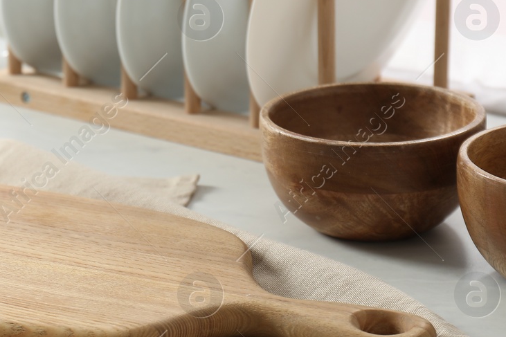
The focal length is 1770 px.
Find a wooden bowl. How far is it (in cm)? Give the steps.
Position in the image: (368, 155)
Endpoints: (264, 160), (483, 126)
Apparent span = √((483 - 264)² + (160 - 126)²) = 222 px
True span ≈ 13.0 cm
Depth = focal length × true span / apparent span = 1770 × 13.0 / 222 = 103.6 cm
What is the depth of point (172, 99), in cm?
128.9
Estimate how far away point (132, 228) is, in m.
1.025
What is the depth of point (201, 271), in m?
0.975
